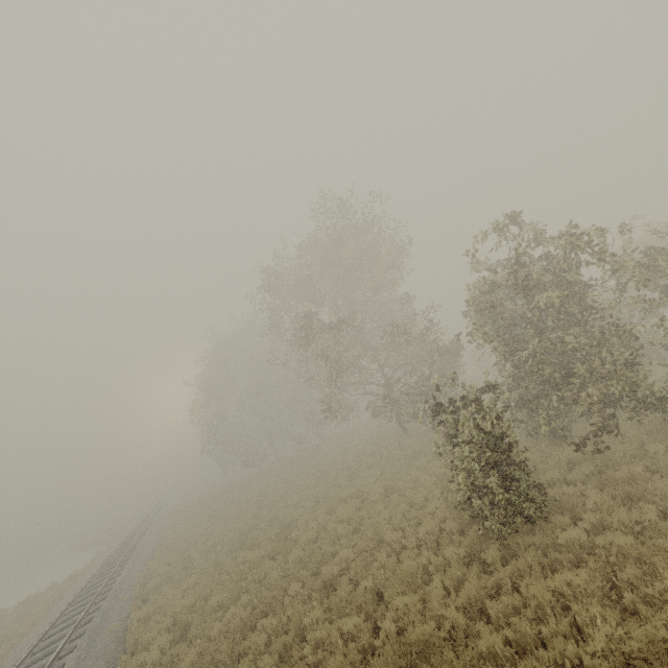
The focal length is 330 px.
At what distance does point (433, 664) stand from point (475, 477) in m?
3.20

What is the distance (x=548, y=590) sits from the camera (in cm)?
601

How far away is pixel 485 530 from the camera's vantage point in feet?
27.2

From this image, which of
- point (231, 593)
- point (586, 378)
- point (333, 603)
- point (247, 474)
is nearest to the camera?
point (333, 603)

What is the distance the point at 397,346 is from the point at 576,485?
37.8 feet

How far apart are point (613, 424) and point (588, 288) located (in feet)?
13.1

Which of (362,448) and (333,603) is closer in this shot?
(333,603)

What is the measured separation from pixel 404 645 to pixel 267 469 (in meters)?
33.4

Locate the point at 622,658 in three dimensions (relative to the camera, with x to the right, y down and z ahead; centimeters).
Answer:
(384, 431, 444)

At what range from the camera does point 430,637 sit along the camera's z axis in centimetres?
614

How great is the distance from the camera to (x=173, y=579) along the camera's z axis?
15.4 meters

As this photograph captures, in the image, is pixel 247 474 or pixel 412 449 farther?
pixel 247 474

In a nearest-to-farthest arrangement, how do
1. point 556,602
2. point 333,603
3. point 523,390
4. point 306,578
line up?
point 556,602 → point 333,603 → point 306,578 → point 523,390

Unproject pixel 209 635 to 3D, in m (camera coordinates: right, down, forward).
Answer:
(-3.59, 8.66, 9.61)

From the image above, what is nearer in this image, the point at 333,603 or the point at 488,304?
the point at 333,603

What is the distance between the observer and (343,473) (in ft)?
69.7

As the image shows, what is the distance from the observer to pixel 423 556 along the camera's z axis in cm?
870

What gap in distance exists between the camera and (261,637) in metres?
7.98

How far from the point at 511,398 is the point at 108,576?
24418 millimetres

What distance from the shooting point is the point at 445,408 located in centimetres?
934
